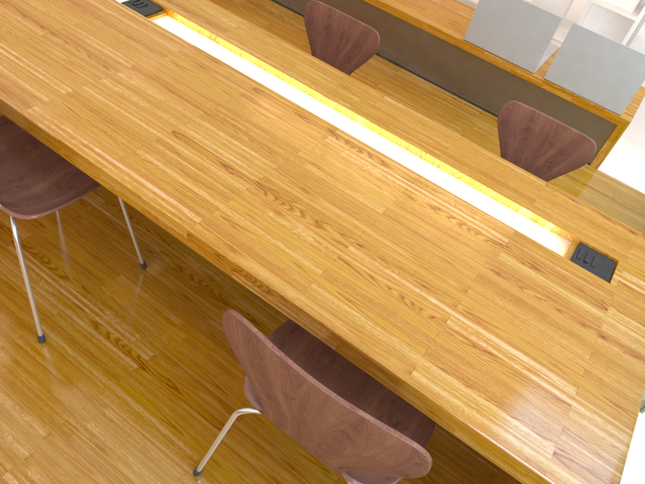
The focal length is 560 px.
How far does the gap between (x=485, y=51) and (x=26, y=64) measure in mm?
2653

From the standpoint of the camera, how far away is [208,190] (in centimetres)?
116

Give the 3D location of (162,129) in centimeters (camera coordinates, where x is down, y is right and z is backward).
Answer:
(-26, -36, -127)

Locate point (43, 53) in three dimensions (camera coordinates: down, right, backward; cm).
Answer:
(-46, -69, -138)

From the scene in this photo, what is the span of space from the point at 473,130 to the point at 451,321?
247 centimetres

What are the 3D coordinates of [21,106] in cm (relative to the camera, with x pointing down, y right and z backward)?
(-30, -66, -123)

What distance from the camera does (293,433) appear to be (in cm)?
102

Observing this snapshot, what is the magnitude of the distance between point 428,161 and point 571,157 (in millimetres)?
1011

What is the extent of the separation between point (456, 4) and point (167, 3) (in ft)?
8.38

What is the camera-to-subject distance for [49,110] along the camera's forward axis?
124 centimetres

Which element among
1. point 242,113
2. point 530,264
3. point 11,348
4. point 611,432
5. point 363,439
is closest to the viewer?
point 363,439

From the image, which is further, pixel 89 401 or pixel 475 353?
pixel 89 401

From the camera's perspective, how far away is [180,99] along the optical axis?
136cm

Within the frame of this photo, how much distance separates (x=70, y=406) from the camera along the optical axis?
141 cm

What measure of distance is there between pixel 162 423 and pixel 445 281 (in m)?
0.82

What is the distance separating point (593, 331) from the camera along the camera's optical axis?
1106mm

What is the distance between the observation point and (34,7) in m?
1.52

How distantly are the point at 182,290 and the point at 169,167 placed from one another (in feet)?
2.04

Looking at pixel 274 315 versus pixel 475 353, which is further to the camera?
pixel 274 315

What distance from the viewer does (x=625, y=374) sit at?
41.2 inches

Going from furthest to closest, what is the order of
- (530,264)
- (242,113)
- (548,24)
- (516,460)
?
(548,24), (242,113), (530,264), (516,460)

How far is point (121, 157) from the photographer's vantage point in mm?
1180

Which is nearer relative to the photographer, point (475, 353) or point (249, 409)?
point (475, 353)
